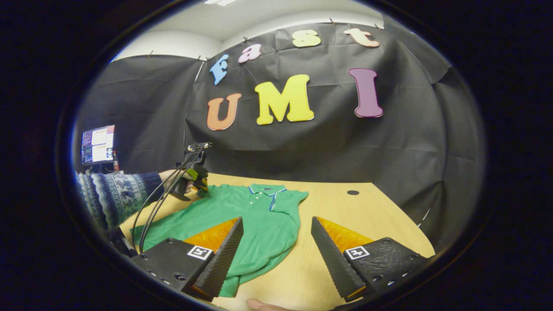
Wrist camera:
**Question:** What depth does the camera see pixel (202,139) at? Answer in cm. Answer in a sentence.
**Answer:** From the lens, pixel (202,139) is about 95.3 cm away.

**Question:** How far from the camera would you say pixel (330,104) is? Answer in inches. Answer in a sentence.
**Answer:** Pixel (330,104) has a depth from the camera of 23.7 in.

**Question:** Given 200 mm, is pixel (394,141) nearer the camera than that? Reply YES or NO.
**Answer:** NO

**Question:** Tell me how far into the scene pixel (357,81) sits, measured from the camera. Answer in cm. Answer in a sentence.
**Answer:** The range from the camera to pixel (357,81) is 50.0 cm.

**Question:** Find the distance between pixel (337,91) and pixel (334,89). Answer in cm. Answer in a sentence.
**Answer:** Pixel (337,91) and pixel (334,89) are 2.2 cm apart.

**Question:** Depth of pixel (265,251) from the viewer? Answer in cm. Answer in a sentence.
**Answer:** In this image, the depth of pixel (265,251) is roughly 22.9 cm.

